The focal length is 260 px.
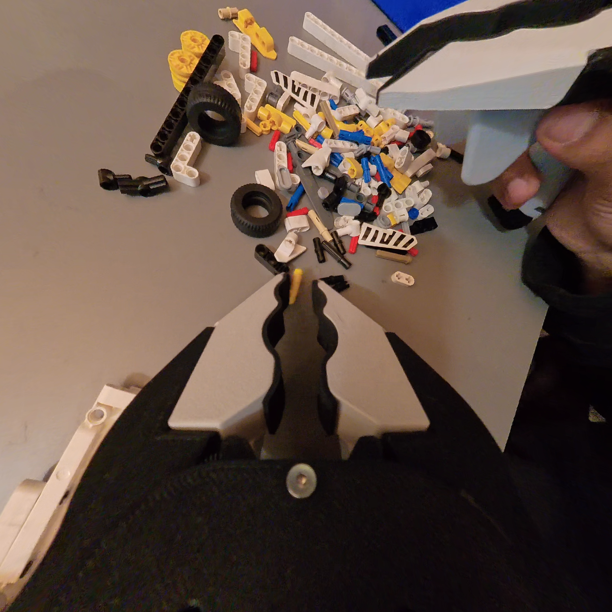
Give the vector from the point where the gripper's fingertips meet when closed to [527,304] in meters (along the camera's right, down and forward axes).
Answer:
(0.176, 0.014, 0.052)

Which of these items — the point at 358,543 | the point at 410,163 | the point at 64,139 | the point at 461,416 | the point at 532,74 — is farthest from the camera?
the point at 410,163

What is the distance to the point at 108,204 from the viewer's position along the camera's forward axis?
141mm

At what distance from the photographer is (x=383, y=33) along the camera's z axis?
22.8cm

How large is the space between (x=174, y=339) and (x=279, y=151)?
13.4 centimetres

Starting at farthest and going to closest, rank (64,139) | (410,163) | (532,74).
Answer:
(410,163)
(64,139)
(532,74)

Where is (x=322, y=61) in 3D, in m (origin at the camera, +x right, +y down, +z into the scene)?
(0.013, -0.190, 0.200)

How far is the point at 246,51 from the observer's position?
0.591 ft

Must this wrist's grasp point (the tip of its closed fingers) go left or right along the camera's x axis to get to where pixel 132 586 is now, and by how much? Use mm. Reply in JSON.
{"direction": "left", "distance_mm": 26}

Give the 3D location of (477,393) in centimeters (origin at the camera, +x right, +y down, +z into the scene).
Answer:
(11.5, 5.9, 17.3)

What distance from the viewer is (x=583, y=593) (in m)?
0.136

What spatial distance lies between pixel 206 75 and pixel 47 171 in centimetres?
10.4

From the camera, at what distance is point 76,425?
0.379 ft

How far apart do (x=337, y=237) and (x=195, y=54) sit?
0.479 feet

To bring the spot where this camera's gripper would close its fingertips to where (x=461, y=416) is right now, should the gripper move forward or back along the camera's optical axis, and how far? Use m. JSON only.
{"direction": "back", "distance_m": 0.086}

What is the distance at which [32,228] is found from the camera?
129 mm

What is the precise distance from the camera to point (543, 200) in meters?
0.170

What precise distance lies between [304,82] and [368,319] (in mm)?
192

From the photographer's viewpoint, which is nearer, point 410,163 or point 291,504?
point 291,504

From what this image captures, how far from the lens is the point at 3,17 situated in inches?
5.89

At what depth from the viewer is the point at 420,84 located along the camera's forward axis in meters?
0.099

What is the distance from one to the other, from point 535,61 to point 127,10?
24.4 cm

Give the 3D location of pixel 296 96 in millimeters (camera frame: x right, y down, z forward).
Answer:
(-7, -151, 185)

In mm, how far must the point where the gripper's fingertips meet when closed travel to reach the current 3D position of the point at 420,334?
87

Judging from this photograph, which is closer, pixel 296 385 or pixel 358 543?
pixel 358 543

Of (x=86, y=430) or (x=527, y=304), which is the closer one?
(x=86, y=430)

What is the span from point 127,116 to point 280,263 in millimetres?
129
